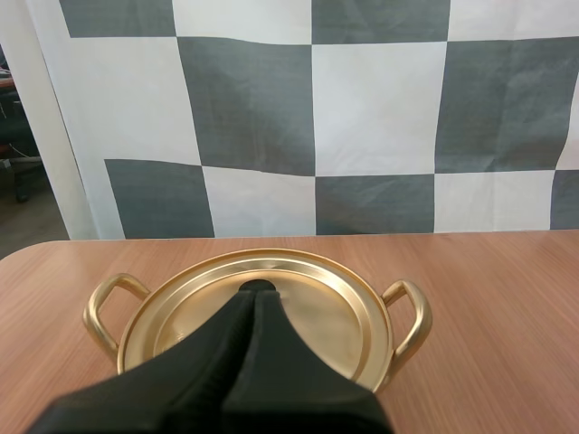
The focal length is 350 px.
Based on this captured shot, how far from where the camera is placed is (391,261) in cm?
41.0

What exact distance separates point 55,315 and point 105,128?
10.11 inches

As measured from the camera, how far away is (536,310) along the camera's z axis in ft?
1.087

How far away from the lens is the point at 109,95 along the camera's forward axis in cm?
45.0

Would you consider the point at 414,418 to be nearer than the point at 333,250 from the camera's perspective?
Yes

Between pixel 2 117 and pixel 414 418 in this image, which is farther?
pixel 2 117

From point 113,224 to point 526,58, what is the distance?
2.003ft

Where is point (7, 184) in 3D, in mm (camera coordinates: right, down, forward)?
(-2230, -242, 2694)

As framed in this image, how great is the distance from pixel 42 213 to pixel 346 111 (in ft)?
8.163

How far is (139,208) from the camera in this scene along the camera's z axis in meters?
0.530

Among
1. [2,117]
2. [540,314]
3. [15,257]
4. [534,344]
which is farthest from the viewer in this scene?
[2,117]

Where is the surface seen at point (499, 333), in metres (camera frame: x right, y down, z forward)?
(0.179, 0.103, 0.307)

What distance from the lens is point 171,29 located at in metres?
0.398

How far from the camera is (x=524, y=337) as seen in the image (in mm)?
302

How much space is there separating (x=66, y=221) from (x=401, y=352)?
20.37 inches

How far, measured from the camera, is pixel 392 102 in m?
0.428

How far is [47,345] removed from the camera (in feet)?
1.004

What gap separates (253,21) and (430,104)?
23.1 centimetres

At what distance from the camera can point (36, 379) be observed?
0.276m

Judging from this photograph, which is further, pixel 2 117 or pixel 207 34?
pixel 2 117

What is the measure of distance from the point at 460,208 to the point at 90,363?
44.5 centimetres

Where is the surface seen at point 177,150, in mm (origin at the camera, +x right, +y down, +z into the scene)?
(-158, -88, 470)

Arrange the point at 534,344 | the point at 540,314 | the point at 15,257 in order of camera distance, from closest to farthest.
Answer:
the point at 534,344 < the point at 540,314 < the point at 15,257
